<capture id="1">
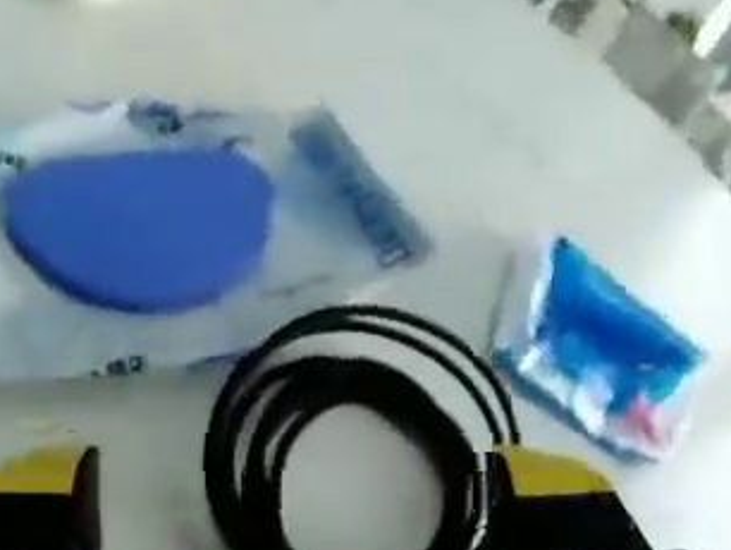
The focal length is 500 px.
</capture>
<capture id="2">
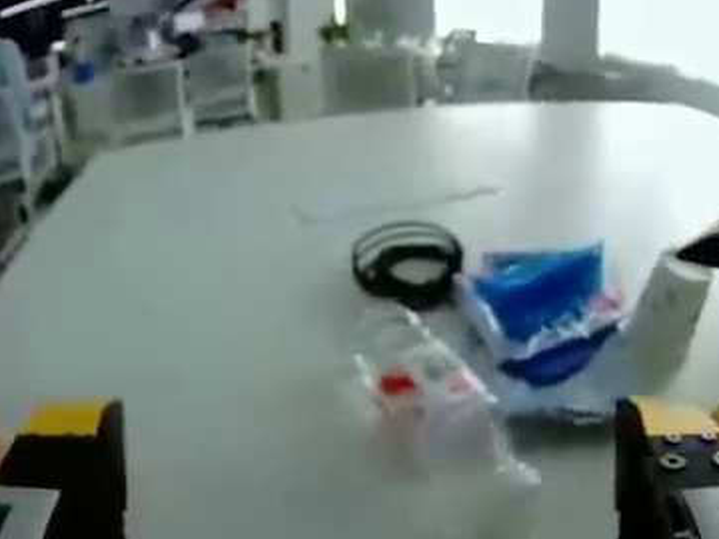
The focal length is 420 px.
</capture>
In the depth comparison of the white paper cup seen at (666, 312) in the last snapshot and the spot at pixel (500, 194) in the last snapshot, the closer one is the white paper cup seen at (666, 312) in the last snapshot.
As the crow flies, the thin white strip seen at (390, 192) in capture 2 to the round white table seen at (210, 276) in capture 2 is 11.7 inches.
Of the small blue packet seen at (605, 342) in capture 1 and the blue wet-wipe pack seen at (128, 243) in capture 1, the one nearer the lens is the blue wet-wipe pack.
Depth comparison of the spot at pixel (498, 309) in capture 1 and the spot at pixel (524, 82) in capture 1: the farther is the spot at pixel (524, 82) in capture 1.
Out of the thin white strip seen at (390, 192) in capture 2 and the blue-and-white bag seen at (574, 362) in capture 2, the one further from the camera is the thin white strip.
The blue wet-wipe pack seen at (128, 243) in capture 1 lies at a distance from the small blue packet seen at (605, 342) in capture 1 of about 9.3 inches.
